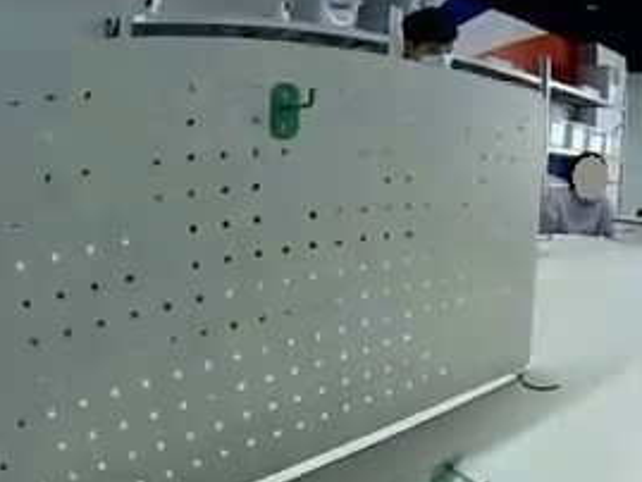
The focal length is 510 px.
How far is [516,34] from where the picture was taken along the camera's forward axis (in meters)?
4.325

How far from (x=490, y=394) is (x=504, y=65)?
3280mm

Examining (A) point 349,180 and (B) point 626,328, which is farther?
(B) point 626,328

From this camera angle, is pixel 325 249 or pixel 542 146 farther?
pixel 542 146

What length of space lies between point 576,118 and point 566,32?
3.634 ft

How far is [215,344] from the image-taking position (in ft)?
1.244

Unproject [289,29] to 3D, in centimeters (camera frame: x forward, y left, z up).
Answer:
(252.7, 22.2, 111.9)

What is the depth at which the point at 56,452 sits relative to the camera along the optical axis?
31.0 centimetres

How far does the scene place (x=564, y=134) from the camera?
377.8cm

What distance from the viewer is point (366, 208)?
17.49 inches

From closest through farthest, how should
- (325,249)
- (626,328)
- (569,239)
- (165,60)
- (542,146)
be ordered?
(165,60), (325,249), (542,146), (626,328), (569,239)

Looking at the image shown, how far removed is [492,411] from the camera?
0.512 m

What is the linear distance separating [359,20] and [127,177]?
302.5 centimetres

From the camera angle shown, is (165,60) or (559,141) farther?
(559,141)

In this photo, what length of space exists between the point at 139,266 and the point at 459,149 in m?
0.323

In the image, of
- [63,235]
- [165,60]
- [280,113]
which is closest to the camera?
[63,235]

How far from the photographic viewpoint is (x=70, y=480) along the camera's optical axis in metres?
0.315

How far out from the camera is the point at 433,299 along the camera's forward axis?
1.641 ft

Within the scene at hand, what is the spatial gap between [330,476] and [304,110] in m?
0.315

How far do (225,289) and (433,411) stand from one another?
0.281 meters

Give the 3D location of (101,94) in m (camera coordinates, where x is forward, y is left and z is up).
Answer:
(0.315, 0.154, 0.106)

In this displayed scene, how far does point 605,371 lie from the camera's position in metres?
0.593

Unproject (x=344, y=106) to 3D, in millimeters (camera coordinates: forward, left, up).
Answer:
(419, -15, 114)
